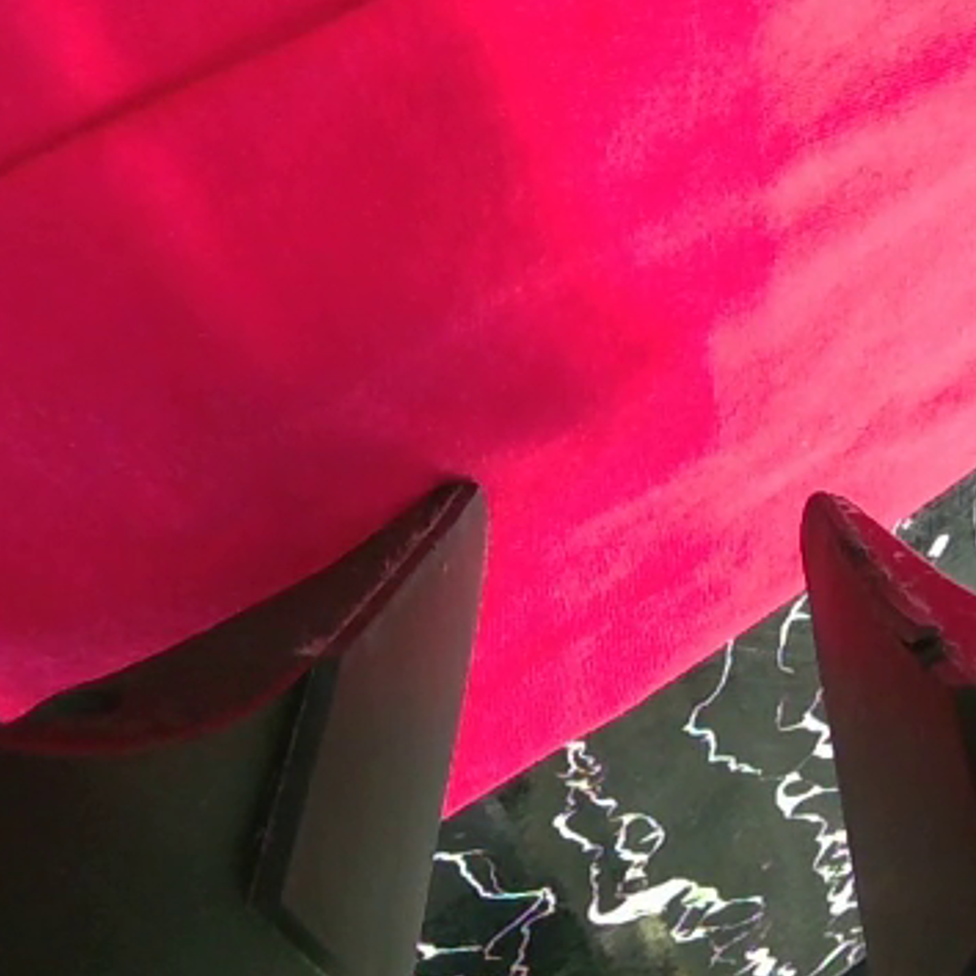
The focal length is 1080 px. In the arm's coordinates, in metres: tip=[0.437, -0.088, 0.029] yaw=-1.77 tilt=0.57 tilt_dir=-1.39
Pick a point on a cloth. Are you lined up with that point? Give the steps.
Cloth: pixel (657, 122)
Spot straight below the gripper: (612, 482)
Offset right in the image ≈ 0.005 m
Offset up in the image ≈ 0.054 m
Image right, in the arm's axes = (cos(yaw), sin(yaw)) = (cos(-1.77), sin(-1.77)) = (-0.198, -0.980)
Image up, in the arm's axes = (-sin(yaw), cos(yaw)) = (0.980, -0.198)
Move = offset right × image right + offset up × image up = 0.005 × (-0.198, -0.980) + 0.054 × (0.980, -0.198) = (0.052, -0.016) m
Target = tip + move = (0.437, -0.088) + (0.052, -0.016) = (0.489, -0.104) m
Length of the move = √(0.052² + (-0.016)²) = 0.054 m
Lined up (within 0.02 m)? 0.054 ≥ 0.02, so no
